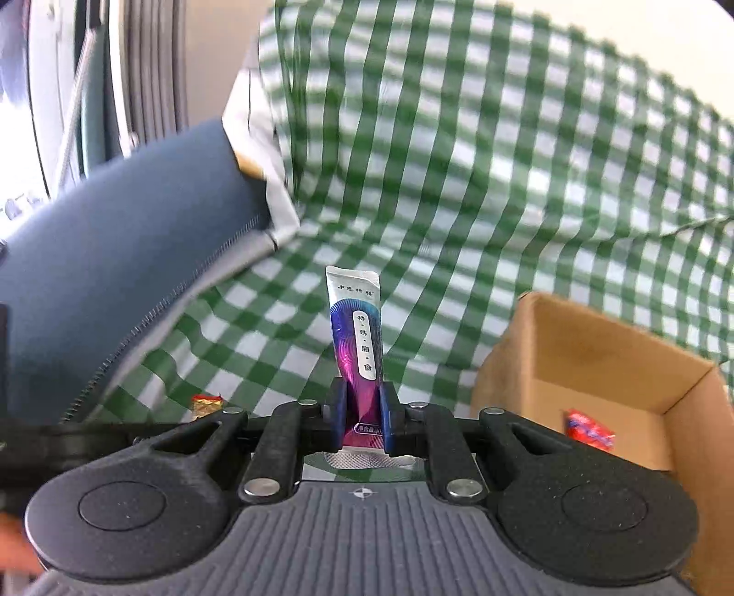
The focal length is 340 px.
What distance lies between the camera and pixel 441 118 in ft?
1.379

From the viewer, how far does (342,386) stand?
12.0cm

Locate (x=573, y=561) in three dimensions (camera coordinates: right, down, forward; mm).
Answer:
(31, 38, 33)

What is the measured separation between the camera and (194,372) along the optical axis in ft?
1.060

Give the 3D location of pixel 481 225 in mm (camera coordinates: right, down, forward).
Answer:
(174, -121, 475)

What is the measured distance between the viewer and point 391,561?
1.57 inches

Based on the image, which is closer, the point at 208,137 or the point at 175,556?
the point at 175,556

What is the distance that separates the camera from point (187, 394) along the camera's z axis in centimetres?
30.3

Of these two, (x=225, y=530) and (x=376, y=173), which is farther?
(x=376, y=173)

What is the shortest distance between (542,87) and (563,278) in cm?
29.8

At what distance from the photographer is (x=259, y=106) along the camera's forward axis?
0.423 meters

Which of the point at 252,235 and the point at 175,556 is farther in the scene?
the point at 252,235

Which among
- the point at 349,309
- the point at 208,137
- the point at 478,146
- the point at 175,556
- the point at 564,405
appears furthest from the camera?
the point at 478,146

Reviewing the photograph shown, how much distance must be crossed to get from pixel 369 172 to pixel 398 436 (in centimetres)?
47.4

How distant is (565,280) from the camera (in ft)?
1.534

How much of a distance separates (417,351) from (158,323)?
0.300m

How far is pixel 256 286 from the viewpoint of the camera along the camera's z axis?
425 mm

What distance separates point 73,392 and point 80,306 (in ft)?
0.273

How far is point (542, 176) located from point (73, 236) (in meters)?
0.584

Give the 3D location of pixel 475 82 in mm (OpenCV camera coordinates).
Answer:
(165, -333, 410)

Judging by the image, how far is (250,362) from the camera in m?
0.345

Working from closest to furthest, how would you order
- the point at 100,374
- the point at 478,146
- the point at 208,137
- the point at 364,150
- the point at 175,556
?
the point at 175,556, the point at 100,374, the point at 208,137, the point at 478,146, the point at 364,150

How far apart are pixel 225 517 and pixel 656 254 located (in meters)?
0.639
